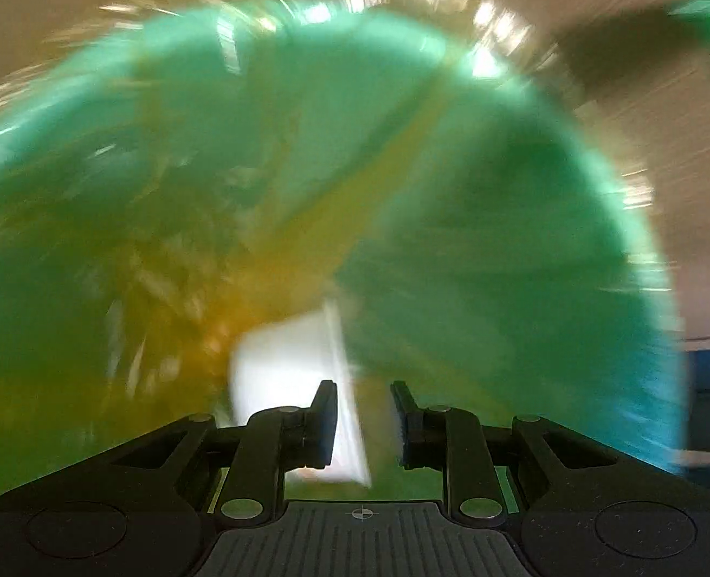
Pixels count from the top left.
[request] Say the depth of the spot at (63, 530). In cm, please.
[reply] Roughly 4.4 cm
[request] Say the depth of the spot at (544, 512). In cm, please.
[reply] Roughly 5.3 cm
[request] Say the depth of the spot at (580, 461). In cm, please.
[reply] Roughly 7.2 cm
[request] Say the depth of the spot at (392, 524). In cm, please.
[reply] Roughly 5.7 cm
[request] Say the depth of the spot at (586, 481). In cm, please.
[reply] Roughly 5.9 cm
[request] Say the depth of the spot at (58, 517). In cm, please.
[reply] Roughly 4.7 cm
